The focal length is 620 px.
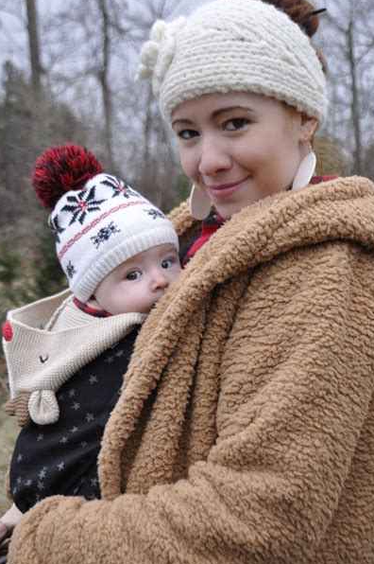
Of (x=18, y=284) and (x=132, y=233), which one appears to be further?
(x=18, y=284)

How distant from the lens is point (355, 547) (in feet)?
4.43

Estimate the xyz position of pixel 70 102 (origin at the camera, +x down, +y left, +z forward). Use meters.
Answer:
(-4.20, 2.74, 14.74)

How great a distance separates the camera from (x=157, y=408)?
137 cm

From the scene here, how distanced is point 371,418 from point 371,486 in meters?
0.15

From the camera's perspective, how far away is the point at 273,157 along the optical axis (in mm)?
1569

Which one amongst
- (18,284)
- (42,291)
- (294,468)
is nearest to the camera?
(294,468)

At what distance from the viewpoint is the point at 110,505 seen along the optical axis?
130 centimetres

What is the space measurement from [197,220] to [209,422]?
3.05ft

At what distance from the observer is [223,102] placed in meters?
1.53

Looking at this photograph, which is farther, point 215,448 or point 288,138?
point 288,138

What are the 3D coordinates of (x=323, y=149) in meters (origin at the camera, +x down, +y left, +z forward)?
(-0.51, -0.52, 2.37)

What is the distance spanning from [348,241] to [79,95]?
47.5 feet

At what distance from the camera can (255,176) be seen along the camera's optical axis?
62.8 inches

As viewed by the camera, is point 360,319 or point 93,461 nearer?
point 360,319

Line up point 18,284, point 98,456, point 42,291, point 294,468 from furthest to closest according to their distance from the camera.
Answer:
point 18,284, point 42,291, point 98,456, point 294,468

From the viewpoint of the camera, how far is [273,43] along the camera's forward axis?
1555 millimetres

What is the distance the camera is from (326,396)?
121 centimetres

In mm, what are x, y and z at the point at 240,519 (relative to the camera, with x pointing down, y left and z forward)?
(456, -102, 1174)

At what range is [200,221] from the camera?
2132 mm

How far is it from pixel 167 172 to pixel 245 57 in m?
13.1

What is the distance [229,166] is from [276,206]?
0.26m

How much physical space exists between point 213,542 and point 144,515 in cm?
16
